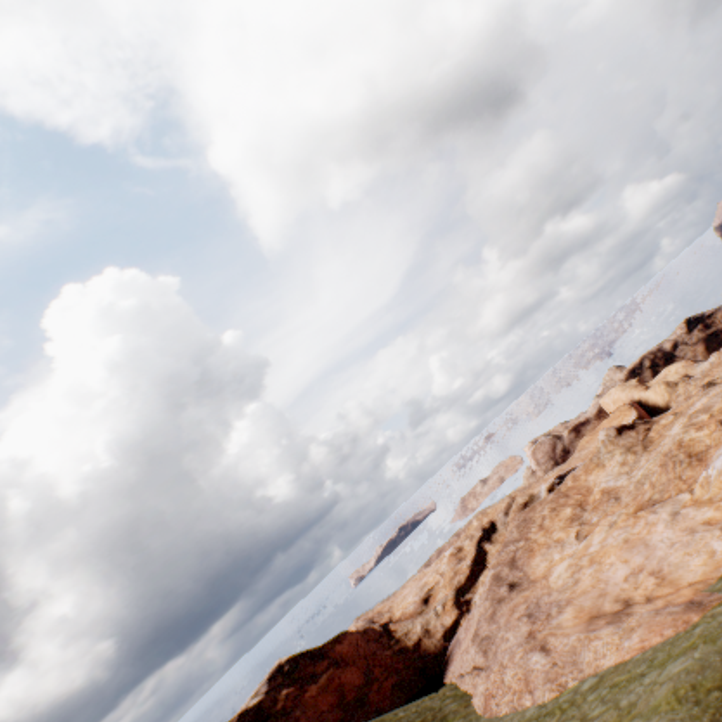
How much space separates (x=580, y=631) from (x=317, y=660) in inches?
1068

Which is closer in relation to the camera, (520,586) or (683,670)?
(683,670)

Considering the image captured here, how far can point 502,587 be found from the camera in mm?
38197

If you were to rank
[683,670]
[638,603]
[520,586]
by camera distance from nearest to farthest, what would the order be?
[683,670], [638,603], [520,586]

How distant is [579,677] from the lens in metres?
19.8

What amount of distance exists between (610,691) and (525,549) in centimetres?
2616

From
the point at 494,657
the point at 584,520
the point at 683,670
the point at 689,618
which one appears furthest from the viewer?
the point at 584,520

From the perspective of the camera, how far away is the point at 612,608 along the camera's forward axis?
23047 millimetres

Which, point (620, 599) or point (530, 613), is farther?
point (530, 613)

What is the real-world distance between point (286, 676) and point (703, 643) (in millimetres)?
34615

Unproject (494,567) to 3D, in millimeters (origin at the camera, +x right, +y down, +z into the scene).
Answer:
(10811, 16607, 42336)

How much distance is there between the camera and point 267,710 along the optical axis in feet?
125

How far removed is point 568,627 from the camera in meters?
23.7

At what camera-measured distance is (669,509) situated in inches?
1072

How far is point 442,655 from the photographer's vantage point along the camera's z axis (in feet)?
150

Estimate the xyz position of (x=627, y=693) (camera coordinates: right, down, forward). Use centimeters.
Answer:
(795, 992, 1512)

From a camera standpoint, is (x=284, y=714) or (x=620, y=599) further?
(x=284, y=714)

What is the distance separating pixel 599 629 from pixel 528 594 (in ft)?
38.6

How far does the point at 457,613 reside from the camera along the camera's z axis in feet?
166

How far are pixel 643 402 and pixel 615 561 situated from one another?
51.1 m

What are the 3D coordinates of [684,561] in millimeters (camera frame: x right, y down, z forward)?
(14123, 8811, 22170)

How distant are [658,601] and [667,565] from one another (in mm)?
2044

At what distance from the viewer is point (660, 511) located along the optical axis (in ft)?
91.2
